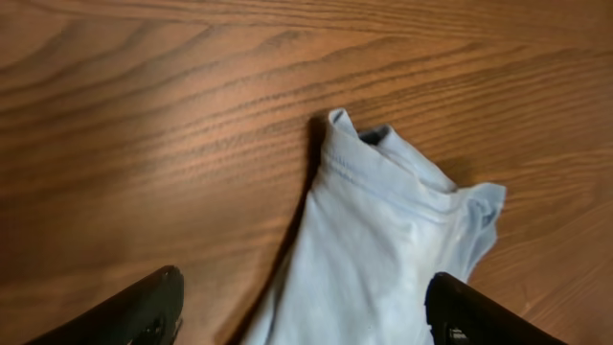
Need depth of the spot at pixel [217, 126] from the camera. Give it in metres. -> The spot at pixel [217, 126] sits about 0.182 m away.
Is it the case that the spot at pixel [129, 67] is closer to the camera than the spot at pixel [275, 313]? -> Yes
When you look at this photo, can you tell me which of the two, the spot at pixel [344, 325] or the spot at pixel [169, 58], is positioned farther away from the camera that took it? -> The spot at pixel [344, 325], I'd say.
